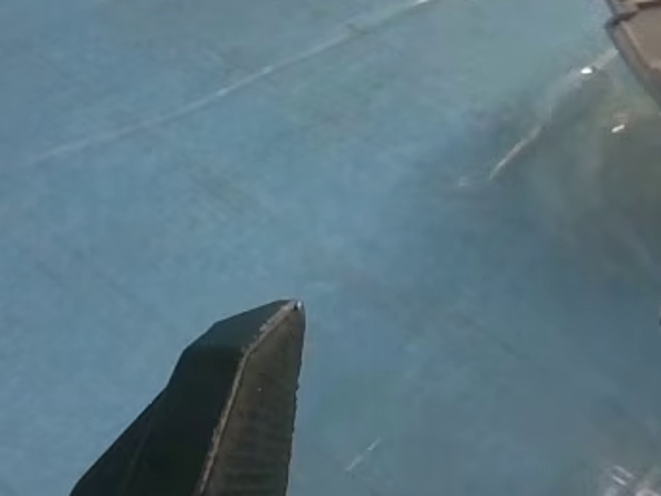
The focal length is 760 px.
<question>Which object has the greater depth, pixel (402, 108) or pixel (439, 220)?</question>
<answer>pixel (402, 108)</answer>
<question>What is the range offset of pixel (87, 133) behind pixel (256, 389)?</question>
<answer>approx. 0.142 meters</answer>
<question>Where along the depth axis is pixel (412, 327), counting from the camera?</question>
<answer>approx. 0.172 meters</answer>
